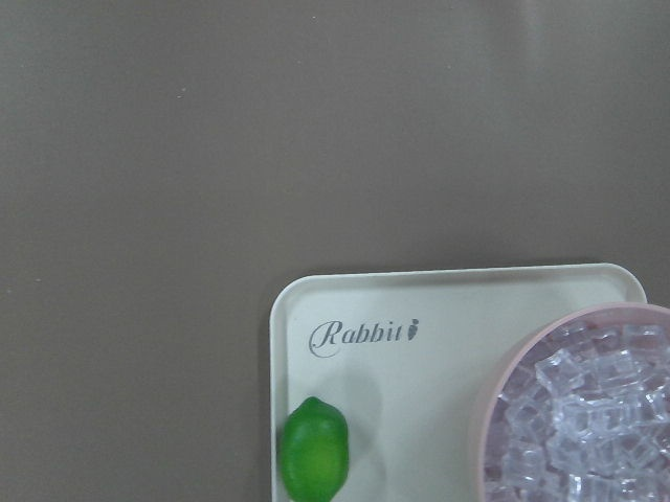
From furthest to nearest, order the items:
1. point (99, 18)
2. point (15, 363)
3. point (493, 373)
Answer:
point (99, 18)
point (15, 363)
point (493, 373)

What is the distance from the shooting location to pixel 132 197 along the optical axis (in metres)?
0.38

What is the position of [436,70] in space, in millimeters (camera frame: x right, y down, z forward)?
(87, -160, 423)

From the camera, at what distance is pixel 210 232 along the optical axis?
1.253 feet

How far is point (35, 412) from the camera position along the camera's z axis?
349mm

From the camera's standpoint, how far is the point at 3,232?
0.36 m

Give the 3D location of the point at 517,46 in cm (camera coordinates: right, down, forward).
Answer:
(16.3, -18.6, 43.5)

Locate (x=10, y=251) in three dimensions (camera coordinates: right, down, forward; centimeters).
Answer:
(-24.3, -0.2, 36.3)

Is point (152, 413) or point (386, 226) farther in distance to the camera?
point (386, 226)

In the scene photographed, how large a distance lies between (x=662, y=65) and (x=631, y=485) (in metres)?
0.37

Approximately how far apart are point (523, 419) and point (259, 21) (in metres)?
0.37

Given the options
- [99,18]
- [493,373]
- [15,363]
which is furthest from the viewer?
[99,18]

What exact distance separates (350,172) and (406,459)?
0.23 m

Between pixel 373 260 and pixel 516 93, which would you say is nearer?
pixel 373 260

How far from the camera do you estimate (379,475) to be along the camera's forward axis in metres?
0.37

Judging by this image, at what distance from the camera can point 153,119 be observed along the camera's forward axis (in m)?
0.39

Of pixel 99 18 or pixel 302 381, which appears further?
pixel 99 18

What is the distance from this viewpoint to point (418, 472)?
371 mm

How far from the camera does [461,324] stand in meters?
0.39

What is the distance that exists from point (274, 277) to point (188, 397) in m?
0.11

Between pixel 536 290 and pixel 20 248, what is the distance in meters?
0.41

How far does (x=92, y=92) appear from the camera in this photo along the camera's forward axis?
38.7 cm

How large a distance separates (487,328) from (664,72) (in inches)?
11.70
